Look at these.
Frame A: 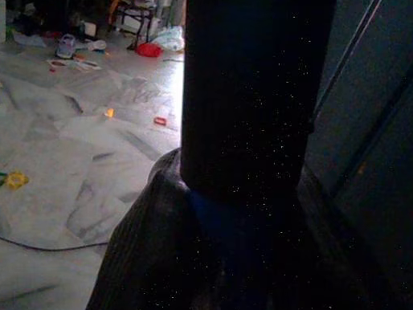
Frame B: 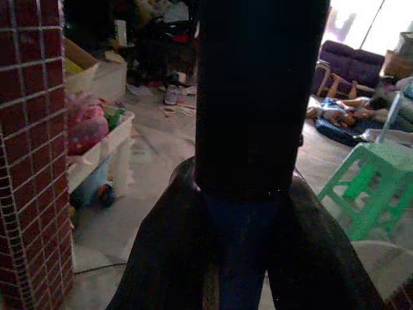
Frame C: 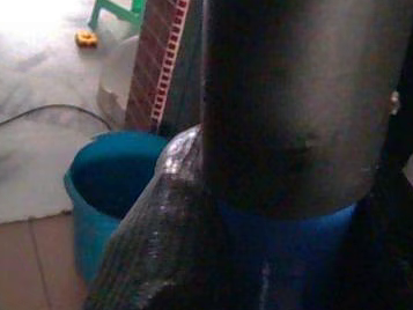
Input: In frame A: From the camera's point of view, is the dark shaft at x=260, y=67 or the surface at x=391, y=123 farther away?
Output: The surface at x=391, y=123.
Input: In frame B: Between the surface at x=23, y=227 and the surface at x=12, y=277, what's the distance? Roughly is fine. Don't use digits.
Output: Thirteen centimetres.
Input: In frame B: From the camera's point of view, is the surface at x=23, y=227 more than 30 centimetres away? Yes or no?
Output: Yes.
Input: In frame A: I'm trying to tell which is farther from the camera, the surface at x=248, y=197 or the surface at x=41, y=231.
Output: The surface at x=41, y=231.
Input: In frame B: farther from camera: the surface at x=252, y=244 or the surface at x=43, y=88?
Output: The surface at x=43, y=88.
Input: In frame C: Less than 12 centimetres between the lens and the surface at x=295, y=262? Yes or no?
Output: Yes.
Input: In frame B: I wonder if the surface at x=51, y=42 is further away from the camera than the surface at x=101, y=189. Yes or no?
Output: No.
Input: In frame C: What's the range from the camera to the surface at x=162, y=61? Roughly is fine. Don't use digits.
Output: One hundred one centimetres.
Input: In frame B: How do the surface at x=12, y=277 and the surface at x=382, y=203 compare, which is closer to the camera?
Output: The surface at x=12, y=277.
